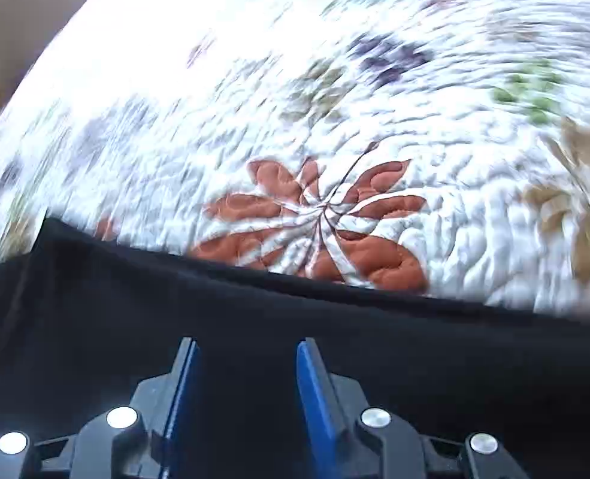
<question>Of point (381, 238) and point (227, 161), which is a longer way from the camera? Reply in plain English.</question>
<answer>The farther one is point (227, 161).</answer>
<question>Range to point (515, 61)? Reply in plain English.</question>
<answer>Approximately 24.0 cm.</answer>
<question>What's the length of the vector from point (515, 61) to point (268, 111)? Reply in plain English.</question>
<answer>22.1 cm or so.</answer>
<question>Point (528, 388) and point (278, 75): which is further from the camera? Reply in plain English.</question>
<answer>That's point (278, 75).</answer>
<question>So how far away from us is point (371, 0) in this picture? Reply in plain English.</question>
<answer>Roughly 36.1 cm from the viewpoint.</answer>
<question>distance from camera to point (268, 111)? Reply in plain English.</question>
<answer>Somewhere near 30.2 cm.</answer>
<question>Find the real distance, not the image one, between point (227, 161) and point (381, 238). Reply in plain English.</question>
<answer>Around 14.1 cm.</answer>
